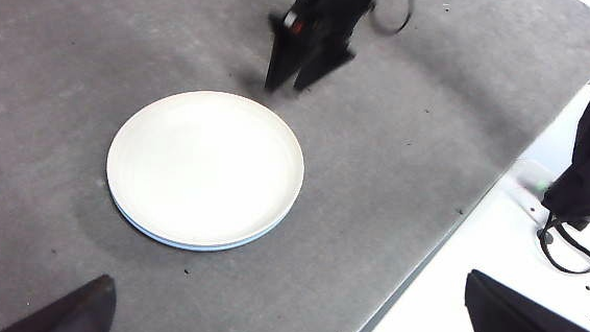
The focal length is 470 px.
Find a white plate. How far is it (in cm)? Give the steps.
Location: (204, 166)
Edge pixels: (106, 171), (303, 171)
Size in the image = 303 - 106 = 197 px
Physical size ≈ 20.7 cm
Depth = focal length · physical size / size in the image = 470 · 20.7 / 197 = 49.4 cm
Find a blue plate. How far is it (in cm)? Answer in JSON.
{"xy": [192, 241], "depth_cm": 46.4}
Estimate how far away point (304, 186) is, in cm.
54.1
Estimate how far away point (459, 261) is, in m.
0.517
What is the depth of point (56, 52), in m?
0.597
